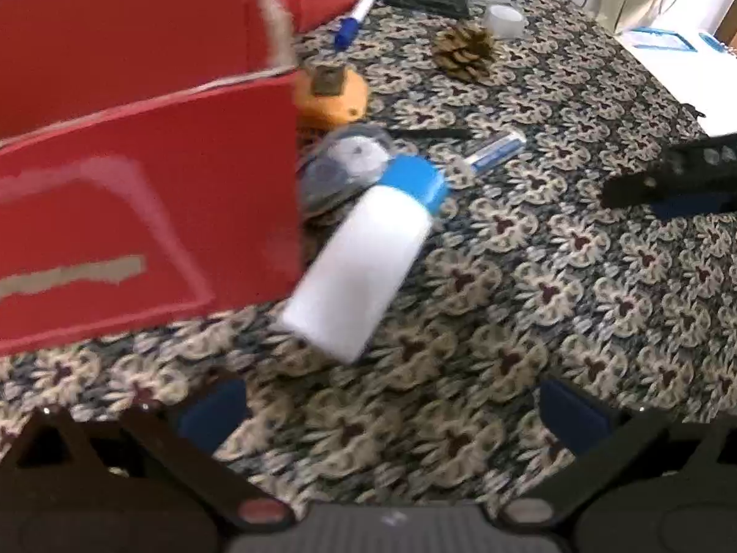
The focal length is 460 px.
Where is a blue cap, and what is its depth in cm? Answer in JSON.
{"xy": [412, 176], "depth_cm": 25.0}
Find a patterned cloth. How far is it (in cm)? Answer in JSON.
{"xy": [528, 281], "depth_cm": 25.2}
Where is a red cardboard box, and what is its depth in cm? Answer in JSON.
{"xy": [133, 195], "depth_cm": 13.0}
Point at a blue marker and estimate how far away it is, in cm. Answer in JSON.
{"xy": [351, 24], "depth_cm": 35.2}
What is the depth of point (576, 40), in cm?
43.2
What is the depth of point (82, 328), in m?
0.17
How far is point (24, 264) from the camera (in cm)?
12.2
